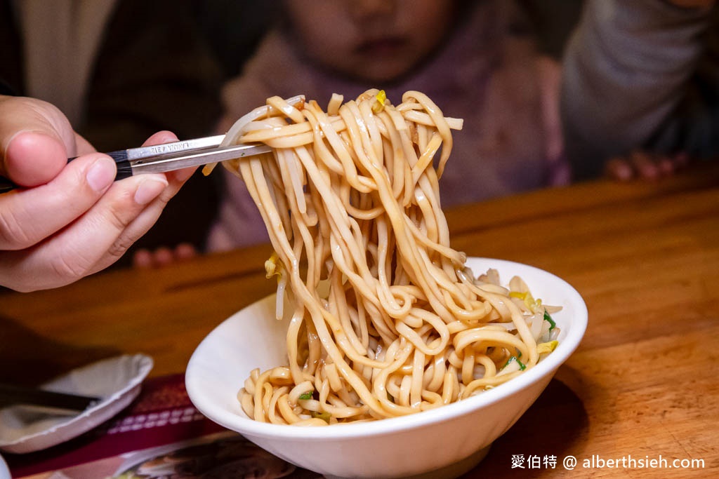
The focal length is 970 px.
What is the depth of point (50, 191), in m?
0.392
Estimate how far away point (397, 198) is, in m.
0.426
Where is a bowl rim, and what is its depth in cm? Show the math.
Location: (400, 420)
Endpoints: (208, 417), (578, 342)
Size in pixels = sqrt((578 - 208)^2 + (417 - 342)^2) = 378 px
True size ≈ 14.0 cm
Depth = focal length * true size / size in pixels = 970 * 14.0 / 378 = 35.9 cm
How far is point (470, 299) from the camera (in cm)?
43.2
